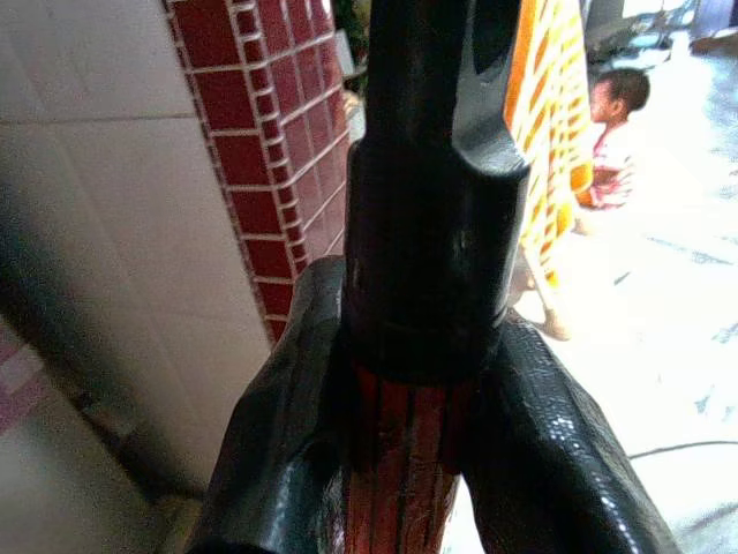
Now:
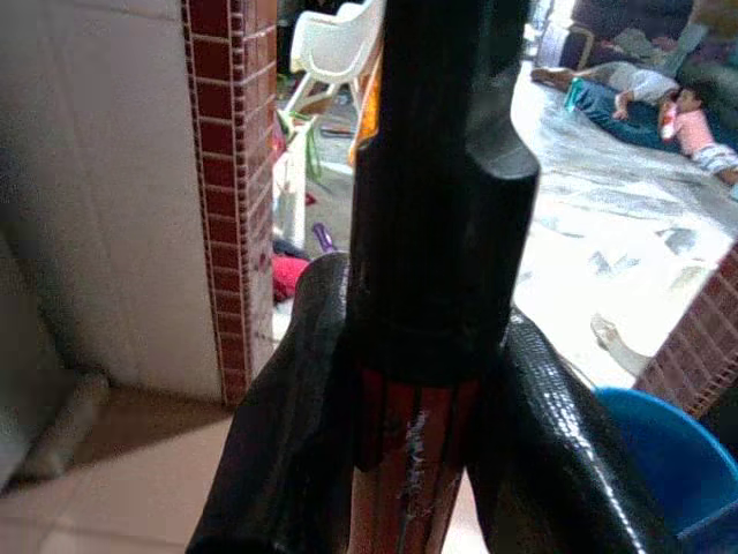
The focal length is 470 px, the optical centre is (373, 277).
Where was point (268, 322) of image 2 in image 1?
hidden
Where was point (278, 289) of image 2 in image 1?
hidden
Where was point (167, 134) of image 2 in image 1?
[212, 258]
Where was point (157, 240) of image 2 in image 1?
[230, 373]
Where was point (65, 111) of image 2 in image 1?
[105, 243]
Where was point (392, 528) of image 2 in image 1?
on the gripper
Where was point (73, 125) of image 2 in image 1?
[116, 257]
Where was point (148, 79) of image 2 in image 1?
[175, 197]
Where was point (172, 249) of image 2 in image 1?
[248, 383]
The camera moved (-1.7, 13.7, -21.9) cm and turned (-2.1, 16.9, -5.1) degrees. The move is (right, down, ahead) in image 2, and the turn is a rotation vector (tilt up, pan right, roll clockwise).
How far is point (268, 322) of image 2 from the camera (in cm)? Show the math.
Same point in image 1: hidden, so can't triangulate
Depth ≈ 97.4 cm
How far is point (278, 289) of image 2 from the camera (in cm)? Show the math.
Same point in image 1: hidden, so can't triangulate
Depth ≈ 122.8 cm
